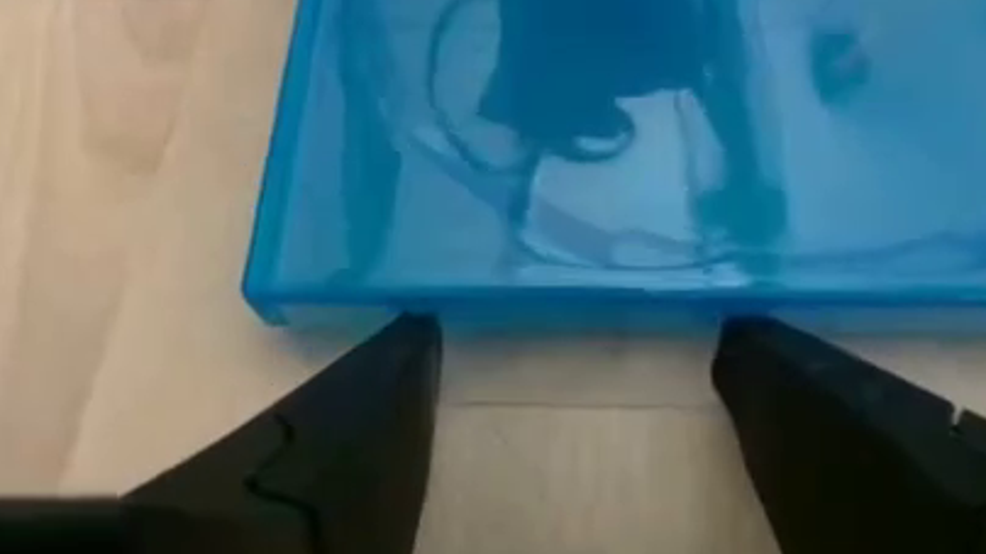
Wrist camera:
1. The blue case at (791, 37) closer than 4.5 centimetres to the fingertips? (Y/N)
N.
